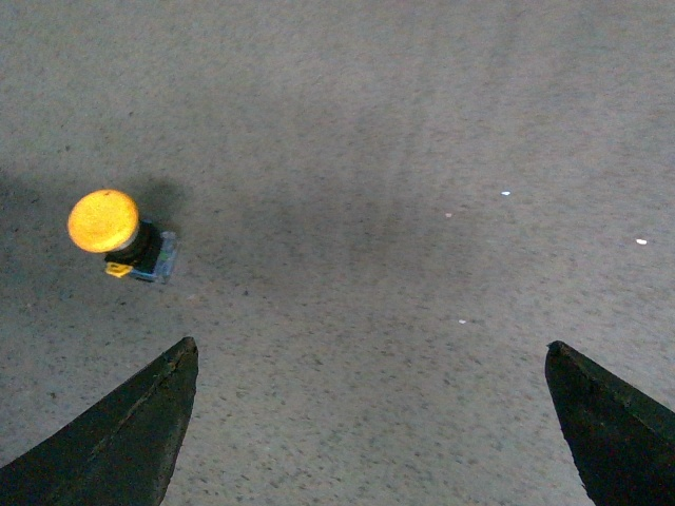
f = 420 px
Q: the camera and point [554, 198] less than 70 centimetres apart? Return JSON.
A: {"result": true}
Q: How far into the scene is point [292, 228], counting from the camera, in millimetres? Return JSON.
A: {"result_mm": 313}
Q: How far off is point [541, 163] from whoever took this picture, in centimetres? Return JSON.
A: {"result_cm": 33.3}
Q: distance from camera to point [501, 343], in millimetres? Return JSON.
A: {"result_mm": 284}
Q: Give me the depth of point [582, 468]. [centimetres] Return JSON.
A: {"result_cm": 8.7}
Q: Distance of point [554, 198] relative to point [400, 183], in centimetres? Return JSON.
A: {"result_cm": 11.9}
